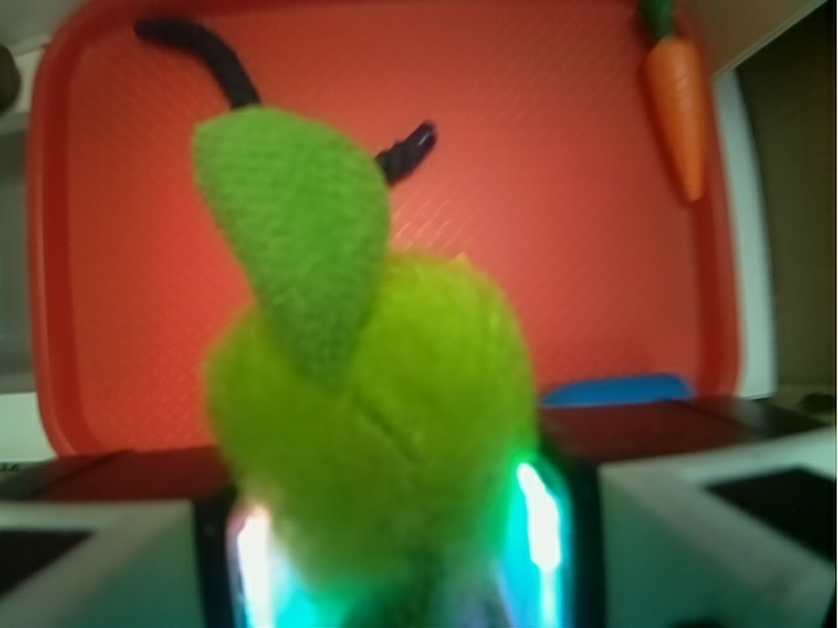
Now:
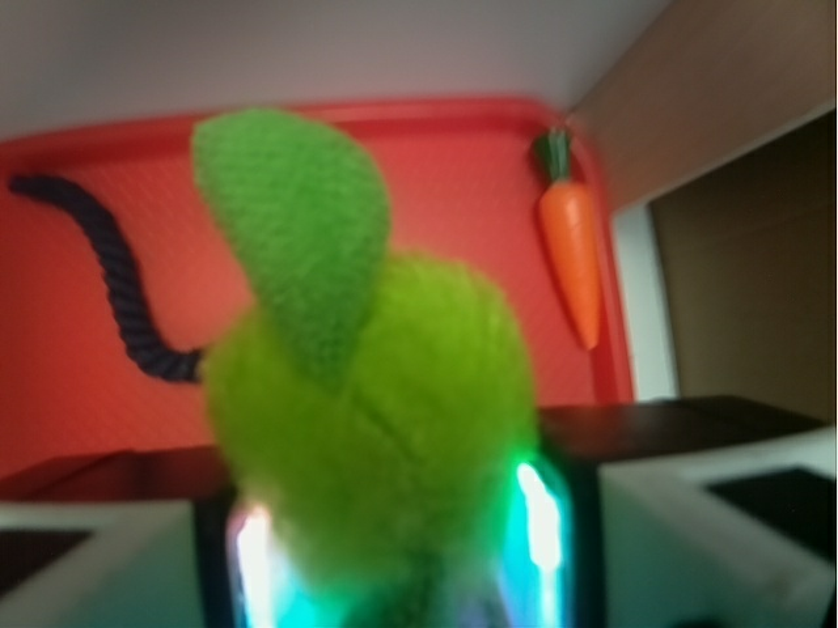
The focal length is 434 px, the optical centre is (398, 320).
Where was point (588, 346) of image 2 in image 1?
[691, 198]
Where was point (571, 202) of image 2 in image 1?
[677, 56]
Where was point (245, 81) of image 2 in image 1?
out of view
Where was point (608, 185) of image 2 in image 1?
[708, 47]
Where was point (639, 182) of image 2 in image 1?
[740, 40]
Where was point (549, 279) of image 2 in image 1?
[653, 134]
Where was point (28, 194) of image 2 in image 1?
[152, 40]
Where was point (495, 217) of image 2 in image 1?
[602, 72]
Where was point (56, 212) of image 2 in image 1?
[180, 58]
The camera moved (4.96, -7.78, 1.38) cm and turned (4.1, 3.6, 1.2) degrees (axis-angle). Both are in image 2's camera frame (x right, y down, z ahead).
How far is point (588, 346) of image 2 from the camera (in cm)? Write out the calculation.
Match in image 1: (691, 198)
Lens distortion: too large to triangulate
Depth ≈ 26.3 cm
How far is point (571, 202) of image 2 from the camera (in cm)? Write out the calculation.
Match in image 1: (677, 56)
Lens distortion: too large to triangulate
Depth ≈ 25.7 cm
